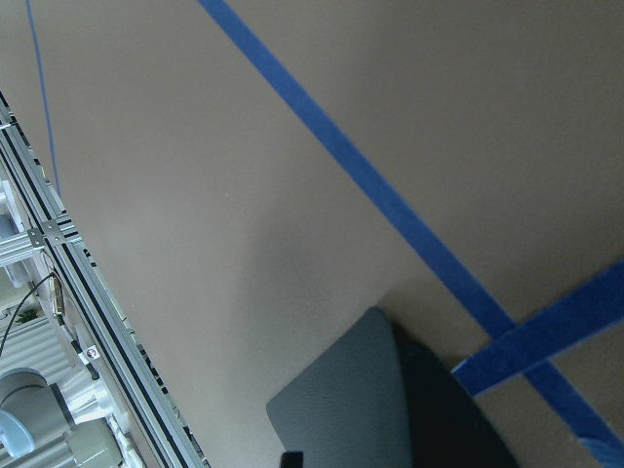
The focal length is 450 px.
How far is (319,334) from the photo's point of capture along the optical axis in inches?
7.75

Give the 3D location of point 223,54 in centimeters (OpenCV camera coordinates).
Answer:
(-3.5, -7.0, 17.7)

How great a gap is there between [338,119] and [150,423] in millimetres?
1020

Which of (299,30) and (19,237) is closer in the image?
(299,30)

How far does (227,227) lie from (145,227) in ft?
0.426

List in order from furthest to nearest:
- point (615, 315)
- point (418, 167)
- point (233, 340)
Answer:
point (233, 340), point (418, 167), point (615, 315)

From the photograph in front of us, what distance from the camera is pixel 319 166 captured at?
157mm

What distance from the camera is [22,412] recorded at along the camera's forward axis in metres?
1.034

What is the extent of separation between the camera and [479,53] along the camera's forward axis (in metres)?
0.101

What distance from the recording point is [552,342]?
112mm

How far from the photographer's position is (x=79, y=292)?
1.087 metres

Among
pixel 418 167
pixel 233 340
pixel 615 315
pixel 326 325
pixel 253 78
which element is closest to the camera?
pixel 615 315

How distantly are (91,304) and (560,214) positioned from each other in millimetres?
1160

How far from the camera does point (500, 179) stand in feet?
0.352

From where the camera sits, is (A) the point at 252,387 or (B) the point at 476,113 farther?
(A) the point at 252,387

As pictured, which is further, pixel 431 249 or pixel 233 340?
pixel 233 340

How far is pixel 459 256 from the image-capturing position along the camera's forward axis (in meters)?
0.125

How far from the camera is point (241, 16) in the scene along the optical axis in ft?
0.527

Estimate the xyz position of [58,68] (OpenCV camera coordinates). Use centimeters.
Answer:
(-20.5, -13.2, 36.2)

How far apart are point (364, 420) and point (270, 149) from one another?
0.114 meters

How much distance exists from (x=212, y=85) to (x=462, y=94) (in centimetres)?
11.9

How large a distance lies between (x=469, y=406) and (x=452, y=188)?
0.070 m

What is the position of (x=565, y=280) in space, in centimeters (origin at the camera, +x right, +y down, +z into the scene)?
(5.9, 1.1, 10.4)
